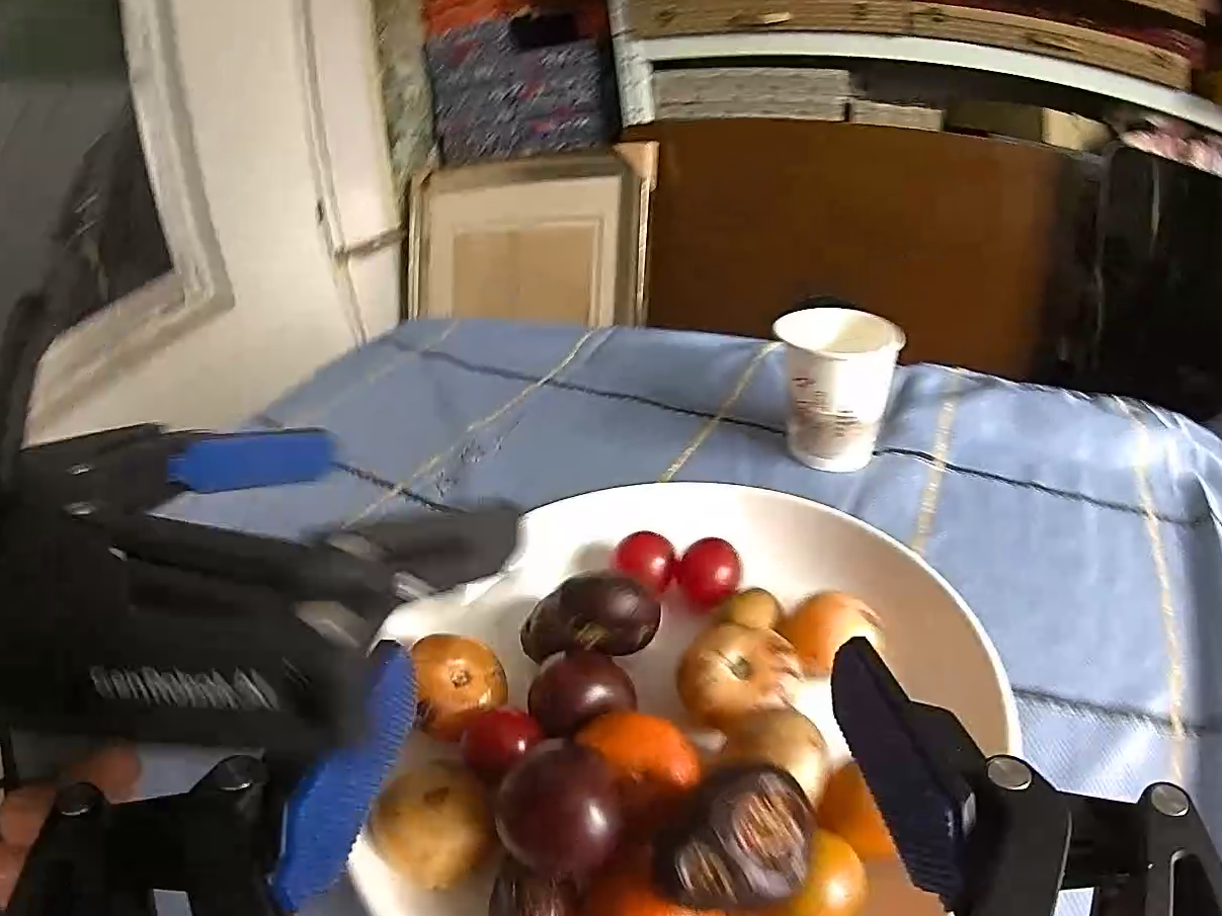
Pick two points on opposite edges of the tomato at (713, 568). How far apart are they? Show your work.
True size ≈ 2.9 cm
Opposite edges: (683, 591), (736, 552)
Size in the image = √((736 − 683)² + (591 − 552)²) = 66 px
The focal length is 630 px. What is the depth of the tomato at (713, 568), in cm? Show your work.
Depth = focal length × true size / size in the image = 630 × 2.9 / 66 = 27.7 cm
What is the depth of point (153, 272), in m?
1.014
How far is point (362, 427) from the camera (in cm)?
47.0
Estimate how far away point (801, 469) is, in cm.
37.5
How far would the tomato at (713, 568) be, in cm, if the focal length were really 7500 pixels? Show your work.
Depth = focal length × true size / size in the image = 7500 × 2.9 / 66 = 329.5 cm
